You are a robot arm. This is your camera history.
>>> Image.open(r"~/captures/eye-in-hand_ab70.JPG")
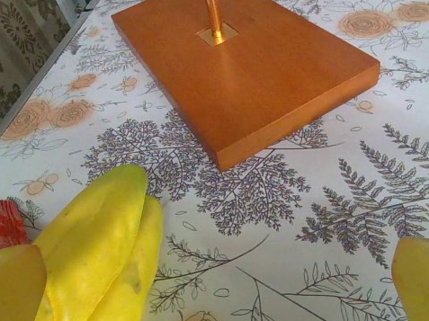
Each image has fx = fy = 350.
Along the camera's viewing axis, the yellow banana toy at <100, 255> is 12.5 centimeters out.
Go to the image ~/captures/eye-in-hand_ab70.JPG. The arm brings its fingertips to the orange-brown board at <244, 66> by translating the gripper 2.0 centimeters right, 0.6 centimeters up and 16.7 centimeters forward.
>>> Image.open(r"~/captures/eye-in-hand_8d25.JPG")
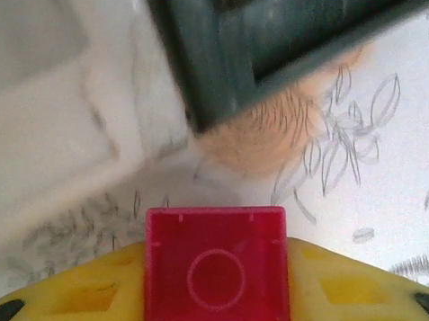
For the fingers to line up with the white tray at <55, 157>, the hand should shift 4.7 centimeters left.
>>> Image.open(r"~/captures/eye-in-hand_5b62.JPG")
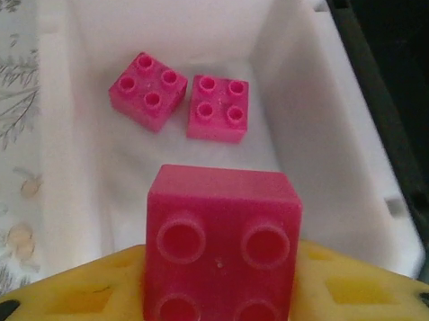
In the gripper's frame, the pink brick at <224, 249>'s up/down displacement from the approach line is 1.9 centimeters up.
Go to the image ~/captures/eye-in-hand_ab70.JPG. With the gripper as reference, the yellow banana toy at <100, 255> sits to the left.
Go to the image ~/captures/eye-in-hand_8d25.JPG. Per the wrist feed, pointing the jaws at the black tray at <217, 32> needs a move up.
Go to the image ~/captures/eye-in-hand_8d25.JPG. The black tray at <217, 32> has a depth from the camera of 6.7 centimeters.
